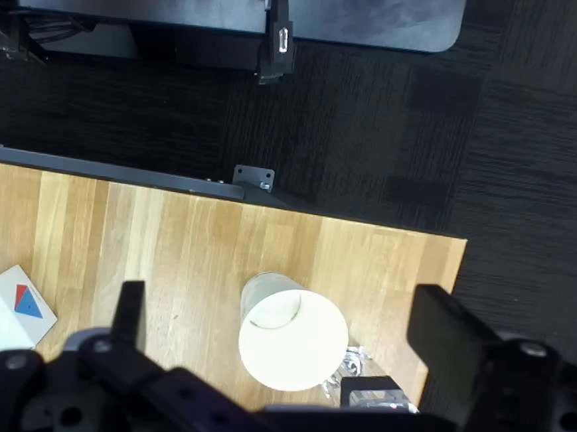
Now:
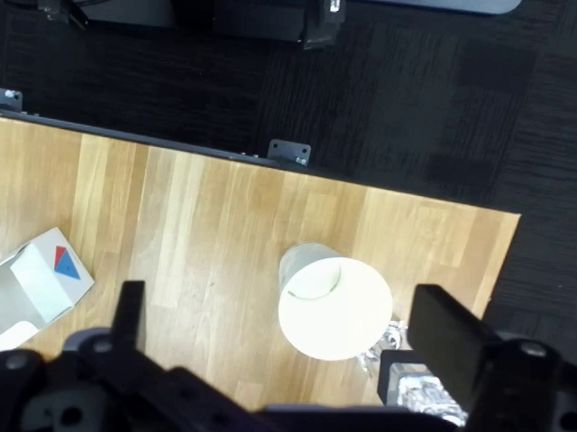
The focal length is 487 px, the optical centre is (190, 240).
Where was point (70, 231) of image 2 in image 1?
[32, 269]
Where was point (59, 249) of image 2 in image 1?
[20, 287]
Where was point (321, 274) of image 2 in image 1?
[281, 304]
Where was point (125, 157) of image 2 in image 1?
[86, 193]
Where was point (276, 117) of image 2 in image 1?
[240, 144]
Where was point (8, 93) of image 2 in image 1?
out of view
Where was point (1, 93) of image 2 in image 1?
out of view
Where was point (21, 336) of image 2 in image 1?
out of view
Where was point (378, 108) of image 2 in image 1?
[337, 133]
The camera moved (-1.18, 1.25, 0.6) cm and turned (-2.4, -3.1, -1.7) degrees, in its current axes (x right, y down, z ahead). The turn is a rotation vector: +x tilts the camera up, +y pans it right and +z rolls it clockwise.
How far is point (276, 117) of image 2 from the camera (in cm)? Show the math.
Same point in image 1: (240, 144)
Lens distortion: small
With the camera's turn undone = (240, 144) rotated by (2.4, 3.1, 1.7) degrees = (271, 124)
Disparity in y = 124 - 117 = 7 px, too small to triangulate
Estimated depth ~ 114.3 cm
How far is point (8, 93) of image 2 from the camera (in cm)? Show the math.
Same point in image 1: out of view, so can't triangulate
Estimated depth ~ 118.5 cm
